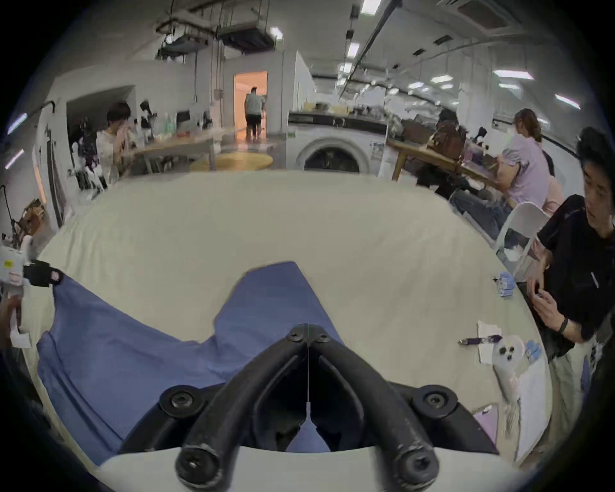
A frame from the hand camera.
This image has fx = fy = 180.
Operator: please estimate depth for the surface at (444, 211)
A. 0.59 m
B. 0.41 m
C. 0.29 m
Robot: A
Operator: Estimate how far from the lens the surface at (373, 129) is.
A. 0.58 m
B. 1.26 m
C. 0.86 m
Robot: C
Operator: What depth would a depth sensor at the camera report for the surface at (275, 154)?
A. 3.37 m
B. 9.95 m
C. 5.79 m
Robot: A
